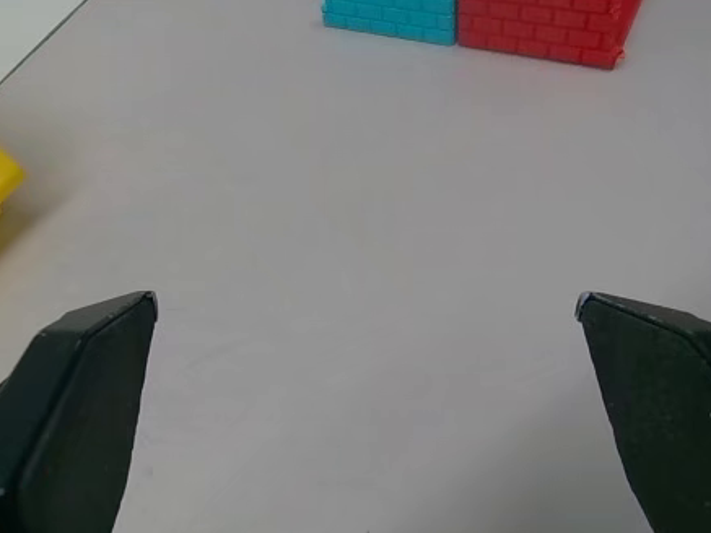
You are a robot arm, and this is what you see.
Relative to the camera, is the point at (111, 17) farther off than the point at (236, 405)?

yes

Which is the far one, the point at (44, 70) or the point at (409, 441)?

The point at (44, 70), by depth.

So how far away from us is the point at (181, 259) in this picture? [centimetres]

Close to 24.8 centimetres.

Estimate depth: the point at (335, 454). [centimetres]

Roughly 19.2 centimetres from the viewpoint.

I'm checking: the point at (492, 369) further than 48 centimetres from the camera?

no

